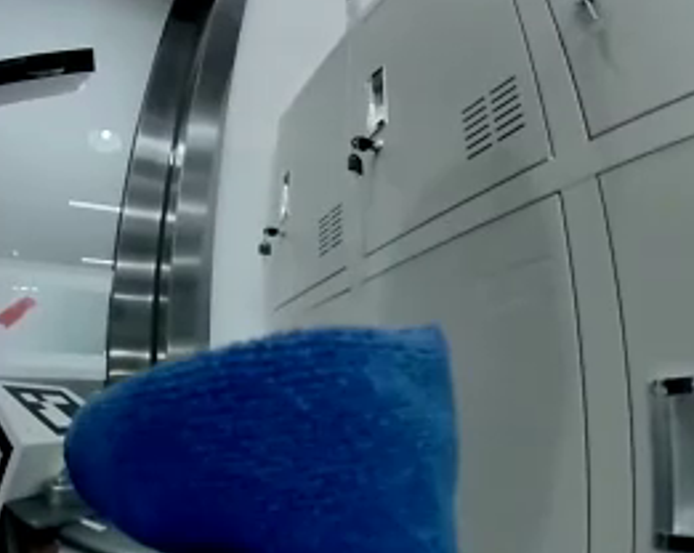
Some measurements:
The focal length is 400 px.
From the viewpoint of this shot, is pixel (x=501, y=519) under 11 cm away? no
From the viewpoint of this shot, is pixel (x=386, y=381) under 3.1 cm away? no
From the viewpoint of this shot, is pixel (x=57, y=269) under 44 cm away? no
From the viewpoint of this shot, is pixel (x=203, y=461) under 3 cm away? no
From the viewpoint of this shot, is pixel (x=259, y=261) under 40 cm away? no
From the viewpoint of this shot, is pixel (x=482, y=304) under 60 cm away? yes
